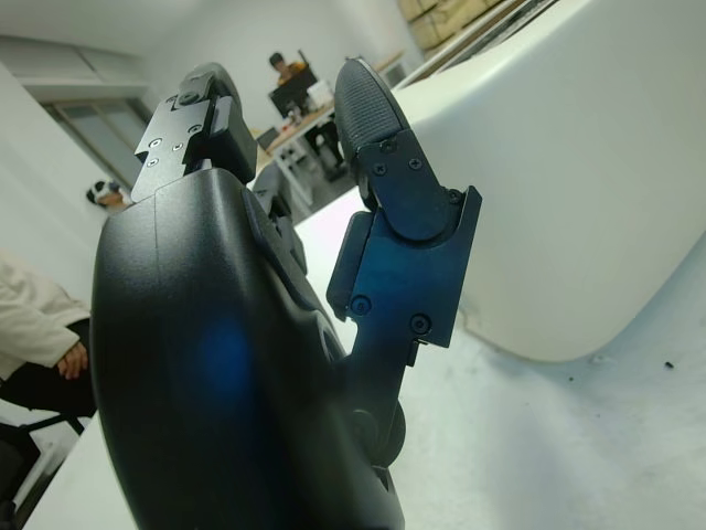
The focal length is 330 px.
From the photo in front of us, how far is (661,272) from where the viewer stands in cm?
14.8

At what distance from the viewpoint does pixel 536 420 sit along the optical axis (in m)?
0.149

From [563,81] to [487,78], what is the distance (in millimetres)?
27

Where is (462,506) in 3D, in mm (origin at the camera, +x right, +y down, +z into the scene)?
(51, 108, 141)

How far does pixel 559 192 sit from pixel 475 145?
0.039 m

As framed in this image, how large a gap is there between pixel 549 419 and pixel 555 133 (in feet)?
0.399

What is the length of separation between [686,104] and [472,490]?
0.184m

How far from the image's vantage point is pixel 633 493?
0.111 meters

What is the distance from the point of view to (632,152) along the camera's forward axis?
12.4cm

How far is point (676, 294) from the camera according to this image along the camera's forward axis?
0.494 feet

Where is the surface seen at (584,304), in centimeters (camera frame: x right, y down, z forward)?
(10.3, 2.1, 14.0)

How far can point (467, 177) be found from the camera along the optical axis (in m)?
0.116

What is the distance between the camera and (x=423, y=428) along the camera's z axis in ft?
0.588

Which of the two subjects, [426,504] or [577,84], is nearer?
[577,84]

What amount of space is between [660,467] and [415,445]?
0.101 metres

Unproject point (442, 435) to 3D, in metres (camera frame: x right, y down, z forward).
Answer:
(0.051, 0.093, 0.170)

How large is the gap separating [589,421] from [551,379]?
0.024 meters

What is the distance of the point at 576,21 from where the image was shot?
0.102 metres

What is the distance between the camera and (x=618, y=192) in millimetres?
128
